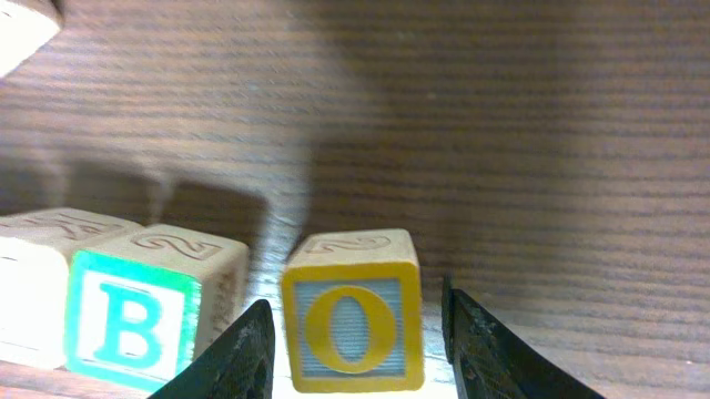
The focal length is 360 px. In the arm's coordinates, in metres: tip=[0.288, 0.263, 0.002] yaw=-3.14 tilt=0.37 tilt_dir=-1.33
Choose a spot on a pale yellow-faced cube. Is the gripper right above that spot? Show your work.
Pale yellow-faced cube: pixel (42, 236)
Spot straight below the gripper: (350, 329)
Gap right in the image ≈ -0.073 m
Gap up in the image ≈ 0.026 m
Image right, in the arm's axes = (cos(yaw), sin(yaw)) = (cos(-3.14), sin(-3.14)) = (-1.000, -0.002)
Image up, in the arm's axes = (-sin(yaw), cos(yaw)) = (0.002, -1.000)
Move = gap right × image right + gap up × image up = -0.073 × (-1.000, -0.002) + 0.026 × (0.002, -1.000) = (0.073, -0.026) m
Target = tip + move = (0.288, 0.263) + (0.073, -0.026) = (0.361, 0.237) m
Length of the move = √(0.073² + (-0.026)²) = 0.077 m
Lined up (within 0.02 m)? 0.077 ≥ 0.02, so no
